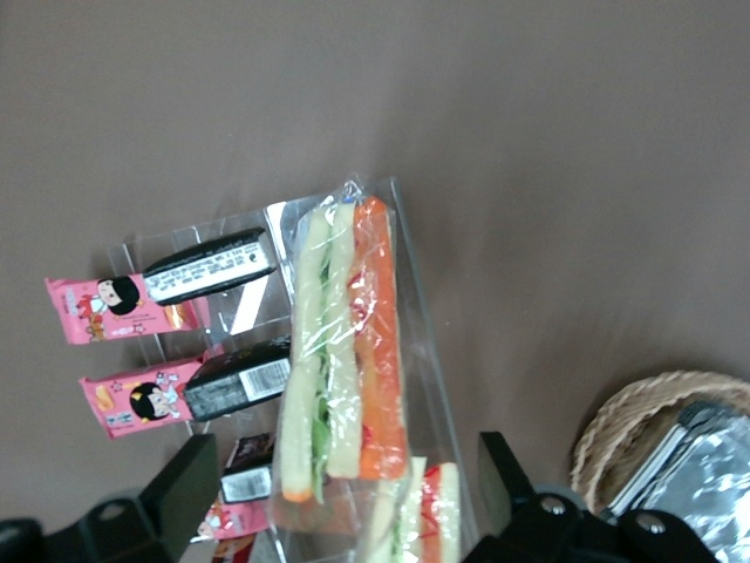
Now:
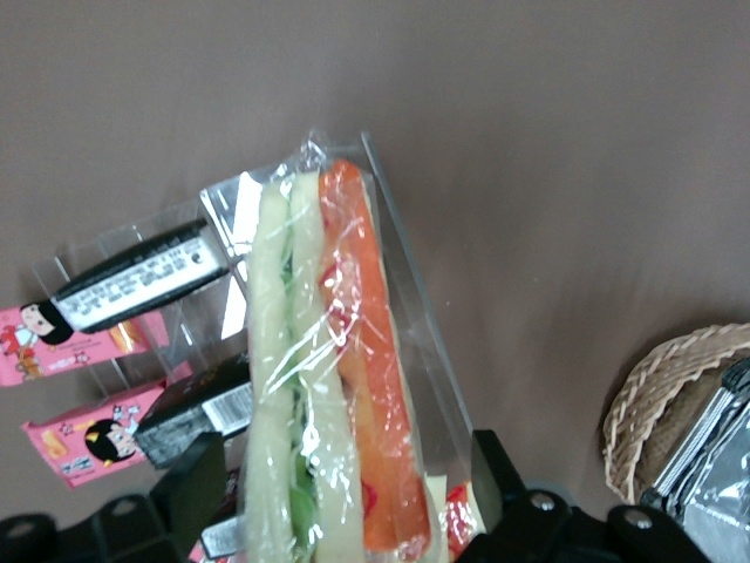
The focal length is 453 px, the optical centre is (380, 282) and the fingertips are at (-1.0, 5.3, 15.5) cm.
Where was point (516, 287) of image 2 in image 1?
[508, 317]
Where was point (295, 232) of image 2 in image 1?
[333, 247]
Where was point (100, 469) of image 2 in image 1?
[137, 425]
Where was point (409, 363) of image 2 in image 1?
[409, 368]
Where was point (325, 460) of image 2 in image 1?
[339, 405]
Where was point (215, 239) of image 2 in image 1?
[269, 245]
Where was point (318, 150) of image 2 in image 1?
[356, 188]
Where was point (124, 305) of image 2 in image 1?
[193, 287]
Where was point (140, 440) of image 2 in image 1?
[186, 395]
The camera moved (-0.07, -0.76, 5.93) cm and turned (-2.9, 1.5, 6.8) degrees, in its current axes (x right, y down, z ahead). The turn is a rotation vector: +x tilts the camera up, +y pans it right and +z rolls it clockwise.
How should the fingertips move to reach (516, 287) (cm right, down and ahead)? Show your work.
Same point in image 1: (508, 317)
Lens distortion: small
Without the rotation = (508, 317) rotated by (2.9, -1.5, -6.8) degrees = (497, 279)
Disparity in x = 497 - 516 = -19 px
Pixels from centre = 497 - 380 = 117 px
Depth = (focal length · move right - pixels from centre · move ahead) / disparity = (453 · (-0.07) - 117 · 5.93) / (-19) = (-31.71 - 693.81) / (-19) = -725.52 / (-19) = 38.2 cm
Right of the camera = (x - centre x) · depth / focal length = (516 - 380) · 38.2 / 453 = 11.5 cm
Down from the camera = (y - centre y) · depth / focal length = (287 - 282) · 38.2 / 453 = 0.4 cm
From the fingertips = (right, down, depth) - fingertips = (11.5, 0.4, 38.2) - (-1.0, 5.3, 15.5) = (12.5, -4.9, 22.7) cm
Between the fingers? no
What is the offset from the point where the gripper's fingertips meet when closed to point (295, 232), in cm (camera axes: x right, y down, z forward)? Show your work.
Same point in image 1: (333, 247)
Lens distortion: small
Without the rotation = (333, 247) rotated by (2.9, -1.5, -6.8) degrees = (316, 230)
Disparity in x = 316 - 295 = 21 px
Pixels from centre = 316 - 380 = -64 px
Depth = (focal length · move right - pixels from centre · move ahead) / disparity = (453 · (-0.07) - (-64) · 5.93) / 21 = (-31.71 - (-379.52)) / 21 = 347.81 / 21 = 16.6 cm
Right of the camera = (x - centre x) · depth / focal length = (295 - 380) · 16.6 / 453 = -3.1 cm
Down from the camera = (y - centre y) · depth / focal length = (232 - 282) · 16.6 / 453 = -1.8 cm
From the fingertips = (right, down, depth) - fingertips = (-3.1, -1.8, 16.6) - (-1.0, 5.3, 15.5) = (-2.1, -7.1, 1.1) cm
Between the fingers? no
